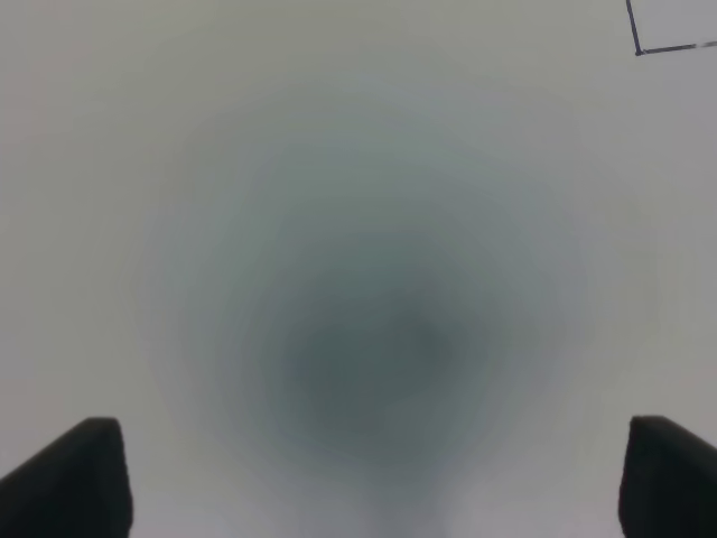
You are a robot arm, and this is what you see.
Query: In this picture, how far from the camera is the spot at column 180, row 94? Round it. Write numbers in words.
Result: Seventeen inches
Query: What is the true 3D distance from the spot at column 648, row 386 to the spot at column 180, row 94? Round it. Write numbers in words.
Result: Thirteen inches
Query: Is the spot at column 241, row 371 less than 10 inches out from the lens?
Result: No
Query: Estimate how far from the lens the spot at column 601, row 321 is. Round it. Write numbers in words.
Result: Sixteen inches
